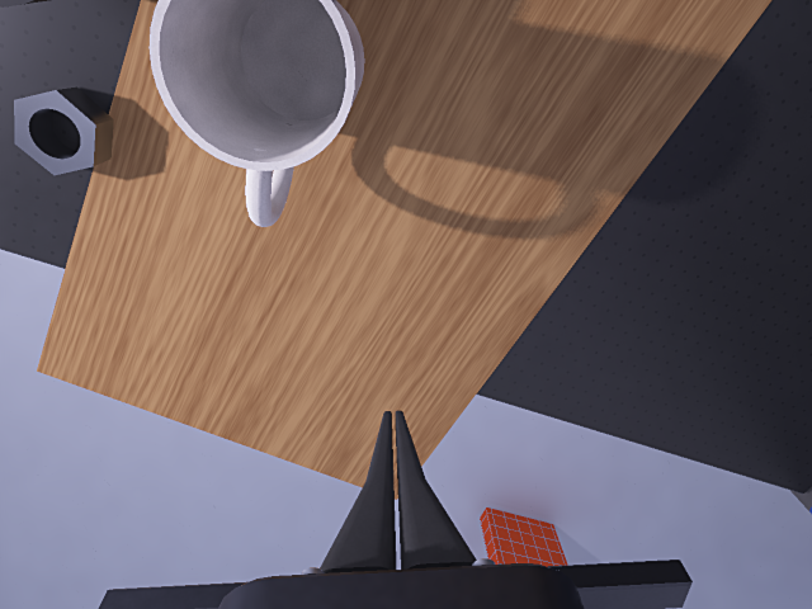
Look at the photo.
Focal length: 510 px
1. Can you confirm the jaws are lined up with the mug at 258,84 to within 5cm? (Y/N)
N
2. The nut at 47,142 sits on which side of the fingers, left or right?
The side of the gripper that the nut at 47,142 is on is the left.
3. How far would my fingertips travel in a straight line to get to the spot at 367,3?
Measured from the fingertips, the spot at 367,3 is 21.5cm away.
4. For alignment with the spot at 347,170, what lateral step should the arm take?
The lateral offset of the spot at 347,170 from the gripper fingertips is 2.3cm to the left.
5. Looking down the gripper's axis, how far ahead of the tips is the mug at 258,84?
For the fingertips to be even with the mug at 258,84, the arm must advance 17.3cm.
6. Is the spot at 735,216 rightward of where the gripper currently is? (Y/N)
Y
